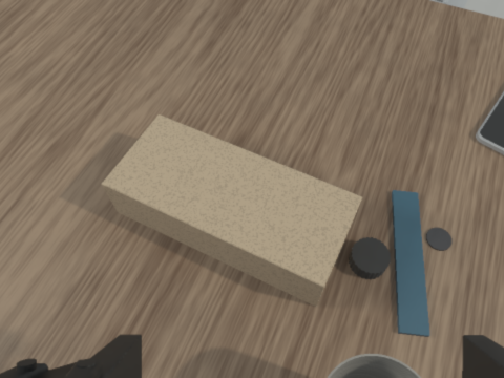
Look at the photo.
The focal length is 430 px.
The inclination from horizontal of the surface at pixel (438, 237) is 0 deg.
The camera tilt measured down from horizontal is 58 deg.
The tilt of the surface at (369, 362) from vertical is 6 deg.
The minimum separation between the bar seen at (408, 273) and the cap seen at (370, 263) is 0.008 m.
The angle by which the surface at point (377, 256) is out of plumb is 90 deg.
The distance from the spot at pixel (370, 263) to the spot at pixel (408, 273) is 0.039 m.
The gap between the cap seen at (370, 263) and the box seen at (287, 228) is 0.009 m.
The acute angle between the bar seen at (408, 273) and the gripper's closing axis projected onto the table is 84 deg.
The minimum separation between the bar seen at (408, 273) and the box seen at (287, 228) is 0.040 m.
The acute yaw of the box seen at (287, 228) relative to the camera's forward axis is 62 deg.
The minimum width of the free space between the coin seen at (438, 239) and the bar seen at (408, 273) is 0.006 m.
